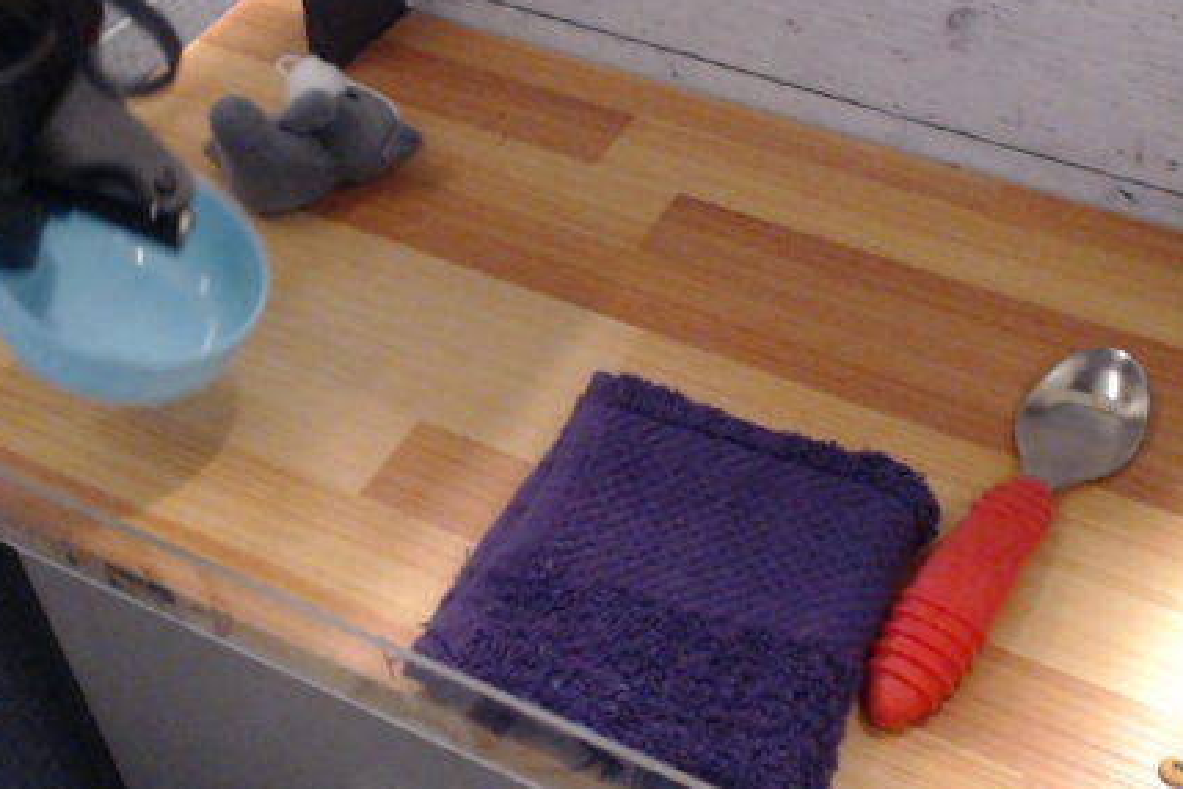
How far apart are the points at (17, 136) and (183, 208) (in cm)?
4.6
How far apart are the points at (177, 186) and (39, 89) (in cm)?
3.8
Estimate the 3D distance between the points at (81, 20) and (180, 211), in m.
0.05
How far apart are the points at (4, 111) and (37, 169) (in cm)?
2.6
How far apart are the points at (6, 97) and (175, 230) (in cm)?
6.0
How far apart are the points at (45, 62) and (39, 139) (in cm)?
2.3
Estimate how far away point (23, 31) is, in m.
0.36
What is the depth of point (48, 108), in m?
0.40
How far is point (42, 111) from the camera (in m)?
0.39
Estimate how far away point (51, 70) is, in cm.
38.8
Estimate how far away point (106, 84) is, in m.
0.41
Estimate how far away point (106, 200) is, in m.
0.41
